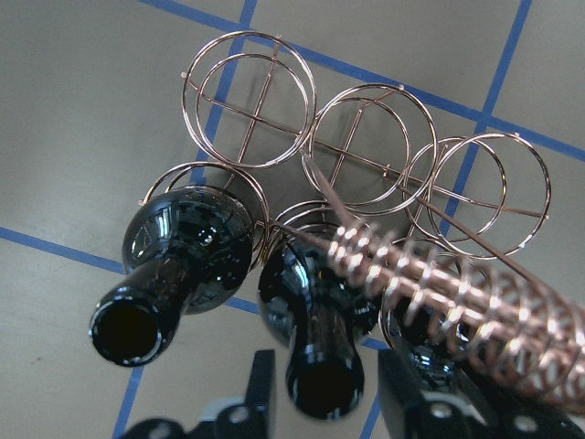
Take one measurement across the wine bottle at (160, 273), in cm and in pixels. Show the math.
Actual size ≈ 6.1 cm
Opposite edges: (122, 258), (226, 299)
Size in the image = √((226 - 122)² + (299 - 258)²) = 112 px
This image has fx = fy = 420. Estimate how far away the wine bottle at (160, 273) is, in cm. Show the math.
Depth = focal length × actual size / size in the image = 420 × 6.1 / 112 = 22.9 cm
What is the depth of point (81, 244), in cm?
39.1
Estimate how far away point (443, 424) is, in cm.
10.4
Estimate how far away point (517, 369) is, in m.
0.117
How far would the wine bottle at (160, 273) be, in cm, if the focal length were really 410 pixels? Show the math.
Depth = focal length × actual size / size in the image = 410 × 6.1 / 112 = 22.3 cm
